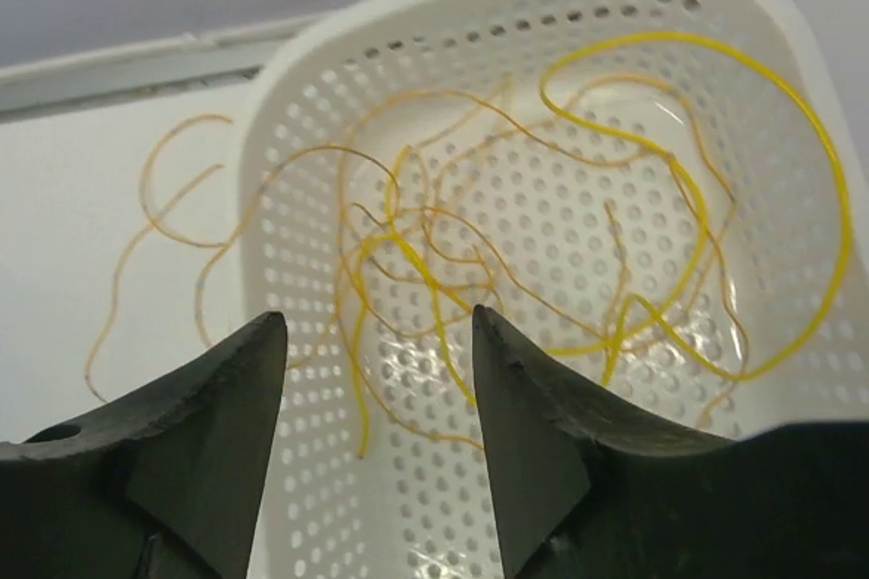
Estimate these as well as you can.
Operator: How far left or right of the fingertips is the white basket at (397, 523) in inches?
Robot: About 0.2 in right, I think.
